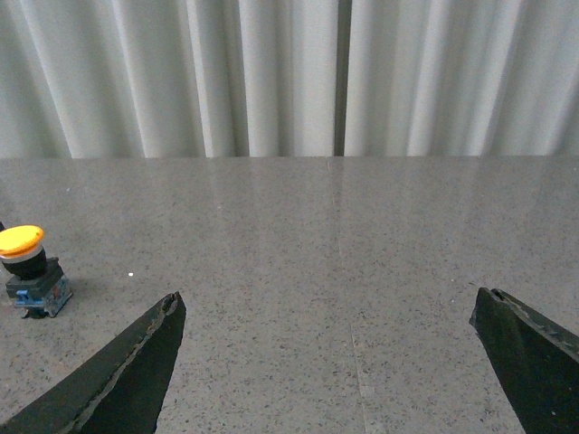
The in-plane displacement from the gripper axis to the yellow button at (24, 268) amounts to 0.226 m left and 0.110 m down.
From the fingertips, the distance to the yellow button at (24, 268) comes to 0.297 m.
